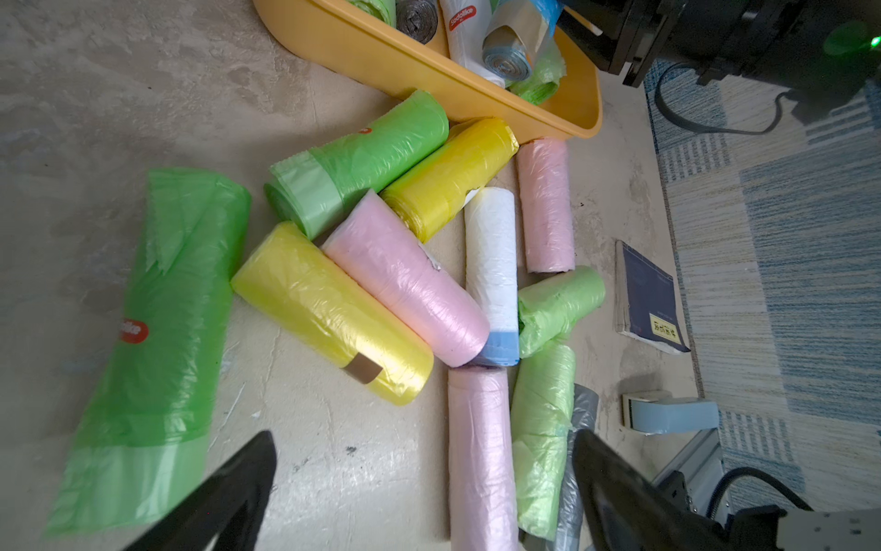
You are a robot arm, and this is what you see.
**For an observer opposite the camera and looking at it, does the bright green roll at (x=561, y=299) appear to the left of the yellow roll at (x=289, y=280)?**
Yes

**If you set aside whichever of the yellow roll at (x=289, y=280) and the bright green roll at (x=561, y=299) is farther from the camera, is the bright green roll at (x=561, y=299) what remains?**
No

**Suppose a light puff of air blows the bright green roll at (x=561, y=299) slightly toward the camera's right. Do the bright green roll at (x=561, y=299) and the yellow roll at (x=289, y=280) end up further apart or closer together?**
Further apart

